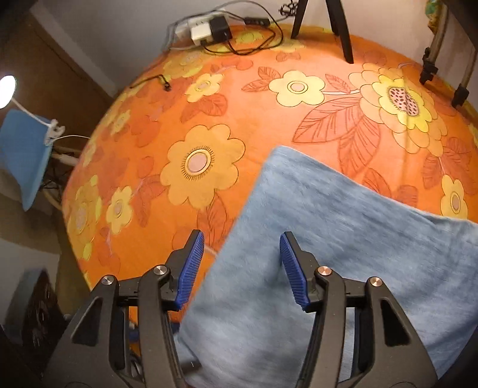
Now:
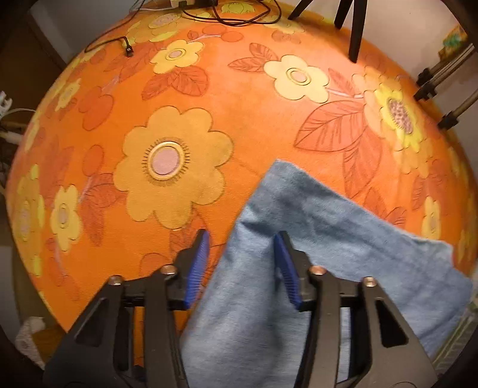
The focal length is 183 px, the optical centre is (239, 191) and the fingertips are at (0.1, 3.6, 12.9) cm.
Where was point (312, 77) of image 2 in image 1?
[309, 85]
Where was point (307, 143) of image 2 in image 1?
[304, 137]
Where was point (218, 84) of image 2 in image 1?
[234, 104]
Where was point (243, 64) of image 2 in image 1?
[253, 85]
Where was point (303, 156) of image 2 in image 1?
[300, 148]
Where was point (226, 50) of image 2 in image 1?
[240, 77]
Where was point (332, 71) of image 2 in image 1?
[328, 76]
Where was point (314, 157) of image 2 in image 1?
[310, 148]
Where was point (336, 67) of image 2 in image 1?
[332, 72]
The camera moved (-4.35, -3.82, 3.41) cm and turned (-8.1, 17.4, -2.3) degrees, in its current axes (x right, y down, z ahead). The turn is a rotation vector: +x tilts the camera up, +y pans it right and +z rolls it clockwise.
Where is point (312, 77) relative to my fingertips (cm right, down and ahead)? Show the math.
Match in image 1: (309, 85)
Lens distortion: large, but it has little effect on this depth
With the camera's turn undone = (309, 85) rotated by (8.1, -17.4, 2.3) degrees = (259, 59)
Parallax in x = 259 - 312 = -53 px
Pixels from centre = 259 - 239 = 20 px
Depth = (focal length · move right - pixels from centre · move ahead) / parallax = (183 · (-4.35) - 20 · 3.41) / (-53) = (-796.05 - 68.2) / (-53) = -864.25 / (-53) = 16.3 cm
Right of the camera ≈ 8.2 cm
Down from the camera ≈ -12.8 cm
From the fingertips = (right, down, depth) - fingertips = (8.2, -12.8, 16.3) - (0.1, 3.6, 12.9) = (8.1, -16.4, 3.4) cm
Between the fingers? no
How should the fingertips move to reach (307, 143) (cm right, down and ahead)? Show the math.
Match in image 1: (304, 137)
Lens distortion: small
With the camera's turn undone = (304, 137) rotated by (8.1, -17.4, 2.3) degrees = (250, 113)
Parallax in x = 250 - 307 = -57 px
Pixels from centre = 250 - 239 = 11 px
Depth = (focal length · move right - pixels from centre · move ahead) / parallax = (183 · (-4.35) - 11 · 3.41) / (-57) = (-796.05 - 37.51) / (-57) = -833.56 / (-57) = 14.6 cm
Right of the camera ≈ 5.9 cm
Down from the camera ≈ -4.2 cm
From the fingertips = (right, down, depth) - fingertips = (5.9, -4.2, 14.6) - (0.1, 3.6, 12.9) = (5.8, -7.8, 1.7) cm
Between the fingers? no
